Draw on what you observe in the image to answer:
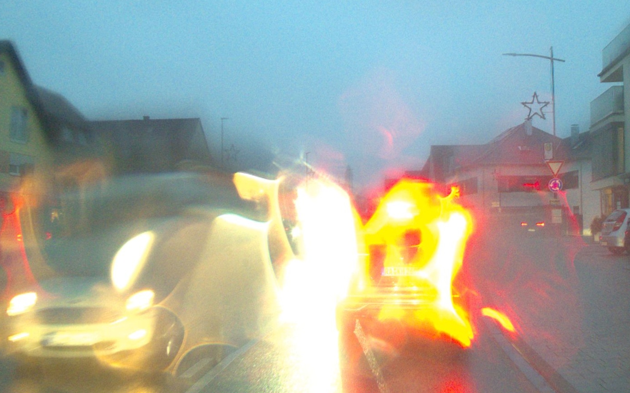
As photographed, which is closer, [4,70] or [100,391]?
[100,391]

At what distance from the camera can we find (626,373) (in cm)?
690

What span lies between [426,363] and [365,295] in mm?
1338

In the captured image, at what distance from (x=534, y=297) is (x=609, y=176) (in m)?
27.3

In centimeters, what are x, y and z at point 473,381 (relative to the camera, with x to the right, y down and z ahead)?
(151, 168, 682)

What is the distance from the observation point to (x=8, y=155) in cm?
4818

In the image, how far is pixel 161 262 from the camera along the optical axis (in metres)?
9.34

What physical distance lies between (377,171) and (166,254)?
3.14 m

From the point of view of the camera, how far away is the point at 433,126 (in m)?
8.95

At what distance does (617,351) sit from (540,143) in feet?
83.1

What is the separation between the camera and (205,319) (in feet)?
31.7

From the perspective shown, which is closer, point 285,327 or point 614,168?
point 285,327

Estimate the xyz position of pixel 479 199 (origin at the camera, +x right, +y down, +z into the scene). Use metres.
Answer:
(17.82, 0.32, 77.77)

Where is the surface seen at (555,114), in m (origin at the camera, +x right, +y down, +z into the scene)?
(10.70, -3.51, 31.97)

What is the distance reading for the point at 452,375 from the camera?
7111 millimetres

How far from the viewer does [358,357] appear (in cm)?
819

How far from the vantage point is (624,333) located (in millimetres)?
9095

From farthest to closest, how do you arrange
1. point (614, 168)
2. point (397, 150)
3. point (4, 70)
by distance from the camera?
point (4, 70) → point (614, 168) → point (397, 150)

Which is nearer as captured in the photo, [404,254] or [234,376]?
[234,376]

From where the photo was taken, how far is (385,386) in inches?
344

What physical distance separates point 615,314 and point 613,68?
1267 inches

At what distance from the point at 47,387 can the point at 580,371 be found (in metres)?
5.51

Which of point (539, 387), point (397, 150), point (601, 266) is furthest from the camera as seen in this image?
point (601, 266)
